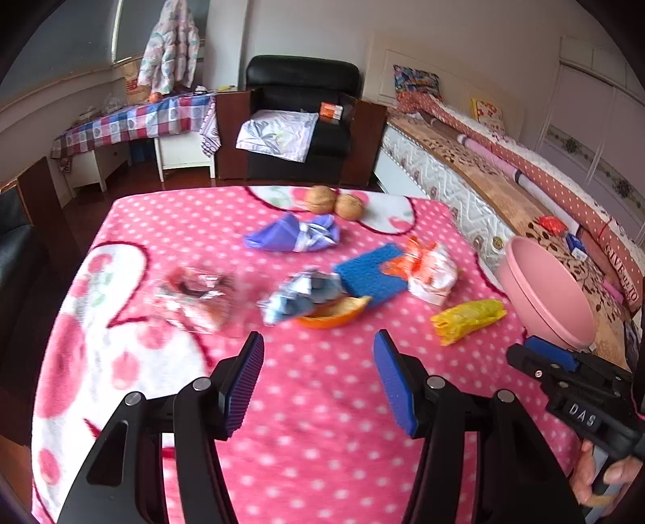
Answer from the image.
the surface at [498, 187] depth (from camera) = 59 centimetres
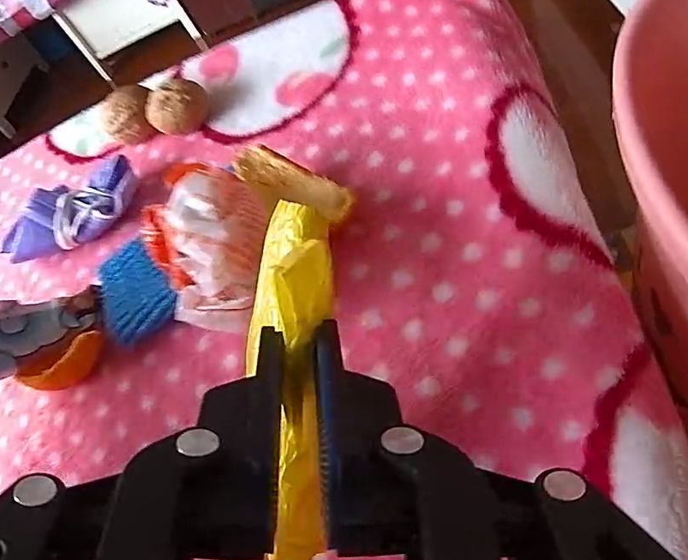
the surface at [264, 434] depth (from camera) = 8 centimetres
